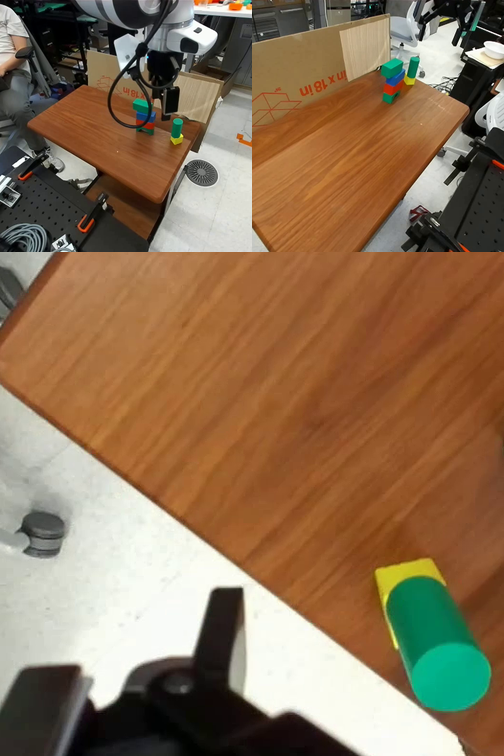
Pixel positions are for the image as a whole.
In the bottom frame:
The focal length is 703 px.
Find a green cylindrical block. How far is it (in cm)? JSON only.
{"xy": [439, 646], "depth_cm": 24.9}
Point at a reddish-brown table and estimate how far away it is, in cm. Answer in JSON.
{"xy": [282, 377], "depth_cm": 30.3}
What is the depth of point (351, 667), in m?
1.216
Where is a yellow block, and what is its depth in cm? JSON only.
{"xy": [404, 572], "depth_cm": 32.5}
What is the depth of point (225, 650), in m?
0.126
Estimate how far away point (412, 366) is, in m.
0.304
